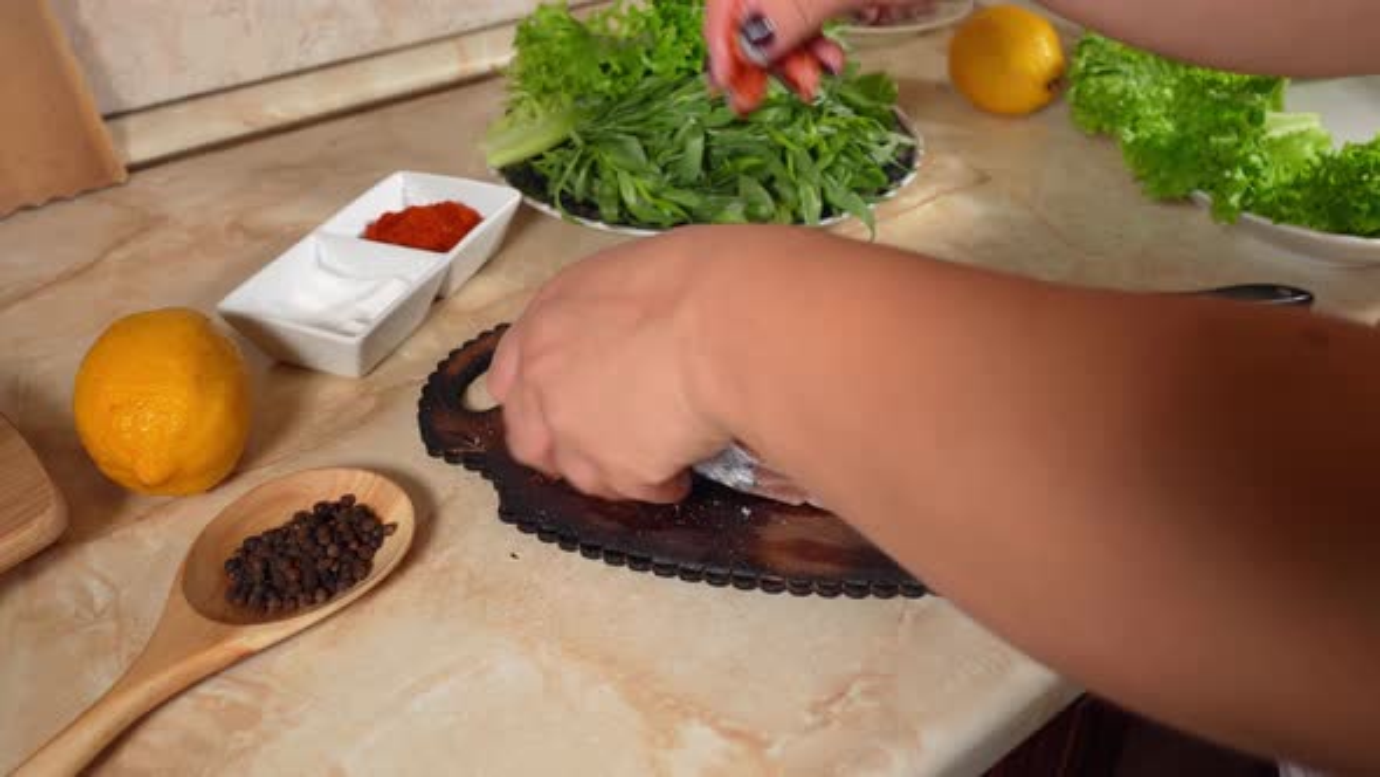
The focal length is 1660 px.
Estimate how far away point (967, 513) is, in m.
0.51
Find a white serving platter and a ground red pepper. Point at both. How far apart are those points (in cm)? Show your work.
White serving platter: at (819, 225), depth ≈ 88.2 cm
Ground red pepper: at (426, 225), depth ≈ 83.7 cm
Difference in the image plane ≈ 20.1 cm
Depth difference = 88.2 − 83.7 = 4.5 cm
Distance = √(difference in the image plane² + depth difference²) = √(20.1² + 4.5²) = 20.6 cm
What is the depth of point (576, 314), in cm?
62.5
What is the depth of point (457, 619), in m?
0.66
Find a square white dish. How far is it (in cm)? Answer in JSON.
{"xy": [335, 303], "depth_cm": 81.1}
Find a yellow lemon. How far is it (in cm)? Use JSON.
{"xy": [164, 403], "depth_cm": 67.5}
